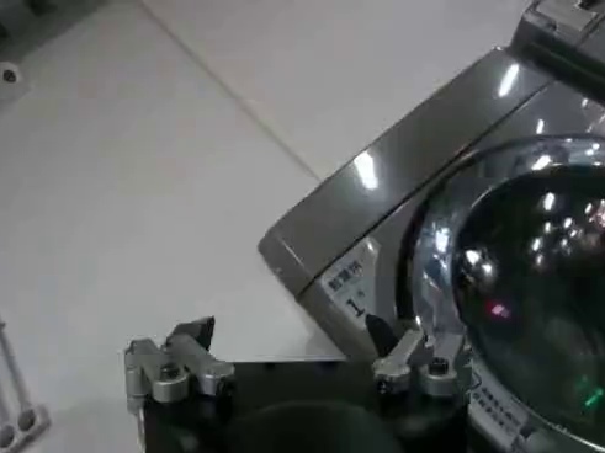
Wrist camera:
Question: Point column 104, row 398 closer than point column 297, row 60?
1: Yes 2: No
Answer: 1

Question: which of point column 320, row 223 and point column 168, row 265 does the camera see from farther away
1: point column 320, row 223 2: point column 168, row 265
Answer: 2

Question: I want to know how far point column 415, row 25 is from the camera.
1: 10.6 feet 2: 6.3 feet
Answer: 2

